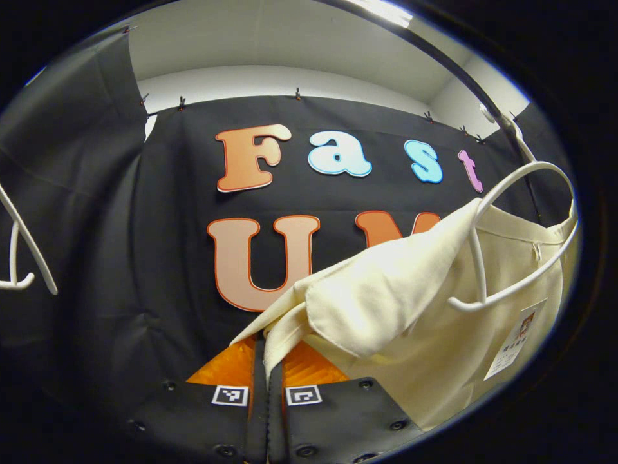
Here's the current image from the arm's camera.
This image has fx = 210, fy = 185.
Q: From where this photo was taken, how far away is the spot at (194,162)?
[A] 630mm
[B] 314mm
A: A
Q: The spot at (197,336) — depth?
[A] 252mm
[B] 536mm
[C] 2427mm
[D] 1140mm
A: B
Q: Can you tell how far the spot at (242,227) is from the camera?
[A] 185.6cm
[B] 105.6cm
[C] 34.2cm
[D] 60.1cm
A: D
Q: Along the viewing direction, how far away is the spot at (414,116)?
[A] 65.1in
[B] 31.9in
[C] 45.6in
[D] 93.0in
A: B
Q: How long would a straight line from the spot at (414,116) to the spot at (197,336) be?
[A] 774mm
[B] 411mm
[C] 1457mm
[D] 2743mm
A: C
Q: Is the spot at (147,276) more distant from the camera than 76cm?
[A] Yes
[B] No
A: B
